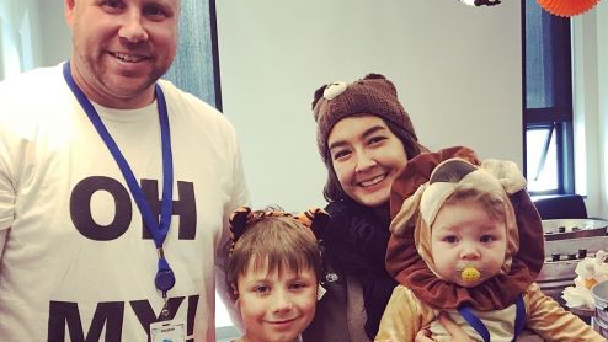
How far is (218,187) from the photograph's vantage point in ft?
4.47

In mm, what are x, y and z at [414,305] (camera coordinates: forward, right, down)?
(1191, 219, 268)

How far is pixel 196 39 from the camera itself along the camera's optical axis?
4255mm

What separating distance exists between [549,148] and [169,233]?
4.70 meters

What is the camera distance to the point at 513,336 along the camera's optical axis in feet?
3.92

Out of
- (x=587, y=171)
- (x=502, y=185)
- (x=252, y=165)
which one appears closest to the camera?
(x=502, y=185)

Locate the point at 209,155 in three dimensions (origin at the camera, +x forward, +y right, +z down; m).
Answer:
(1.38, -0.22, -0.04)

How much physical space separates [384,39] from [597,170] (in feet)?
7.91

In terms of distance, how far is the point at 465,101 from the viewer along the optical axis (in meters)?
4.11

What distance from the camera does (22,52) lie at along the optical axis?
130 inches

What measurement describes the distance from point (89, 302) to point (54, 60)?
10.7 feet

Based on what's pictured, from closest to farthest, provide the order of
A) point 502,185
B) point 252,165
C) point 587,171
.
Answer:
point 502,185, point 252,165, point 587,171

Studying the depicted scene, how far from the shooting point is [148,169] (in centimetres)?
127

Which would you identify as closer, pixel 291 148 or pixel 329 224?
pixel 329 224

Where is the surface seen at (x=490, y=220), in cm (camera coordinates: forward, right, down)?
(116, 36, 10)

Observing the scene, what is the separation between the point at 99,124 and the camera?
4.09 ft

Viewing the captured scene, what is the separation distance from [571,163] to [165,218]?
186 inches

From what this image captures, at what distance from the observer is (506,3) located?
417 centimetres

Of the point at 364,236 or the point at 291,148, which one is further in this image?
the point at 291,148

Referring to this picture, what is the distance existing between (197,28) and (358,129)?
315cm

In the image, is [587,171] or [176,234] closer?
[176,234]

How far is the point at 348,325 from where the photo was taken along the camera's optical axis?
128cm

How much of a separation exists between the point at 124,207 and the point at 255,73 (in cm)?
253
